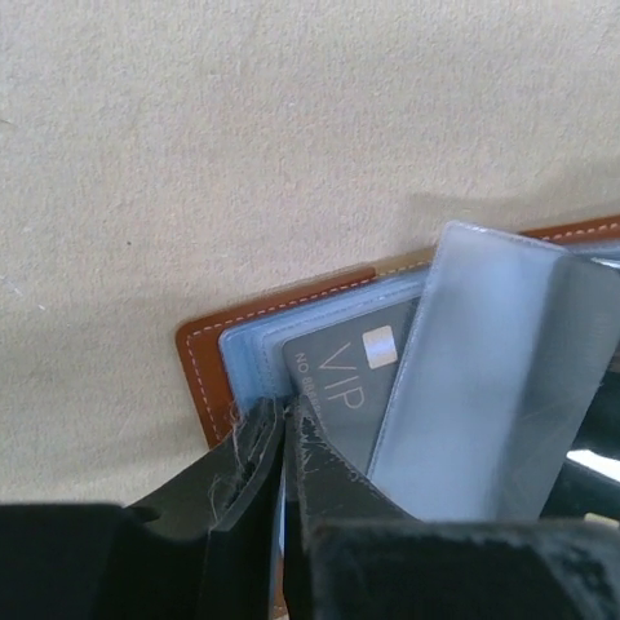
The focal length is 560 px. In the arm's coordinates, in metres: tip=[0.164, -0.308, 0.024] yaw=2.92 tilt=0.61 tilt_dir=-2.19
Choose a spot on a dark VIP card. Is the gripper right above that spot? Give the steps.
Dark VIP card: at (346, 382)
Going straight down, the gripper lands at: (273, 389)
Offset right in the image ≈ 0.020 m
Offset up in the image ≈ 0.004 m
Image right, in the arm's axes = (cos(yaw), sin(yaw)) = (cos(2.92), sin(2.92)) = (-0.976, 0.220)
Image up, in the arm's axes = (-sin(yaw), cos(yaw)) = (-0.220, -0.976)
Move = offset right × image right + offset up × image up = 0.020 × (-0.976, 0.220) + 0.004 × (-0.220, -0.976) = (-0.020, 0.000) m
New position = tip + move = (0.164, -0.308) + (-0.020, 0.000) = (0.144, -0.308) m
Distance to move = √((-0.020)² + 0.000²) = 0.02000 m
Lined up (within 0.02 m)? 0.02000 ≥ 0.02, so no
